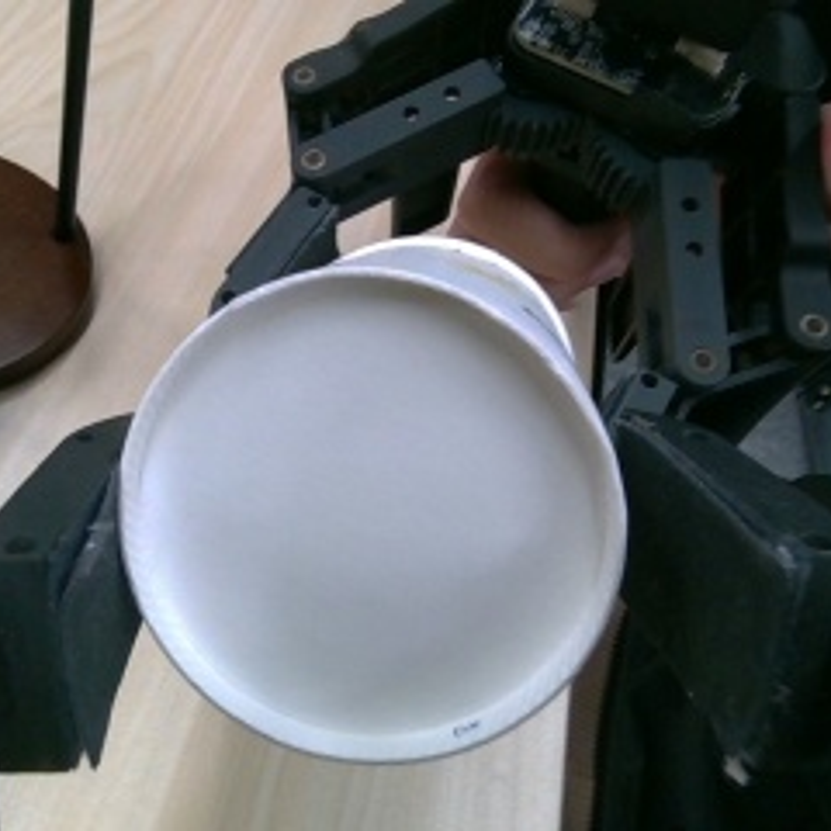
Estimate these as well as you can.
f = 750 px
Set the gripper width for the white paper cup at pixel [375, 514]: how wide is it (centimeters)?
5.2 cm.
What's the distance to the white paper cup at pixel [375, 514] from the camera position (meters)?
0.081 m.
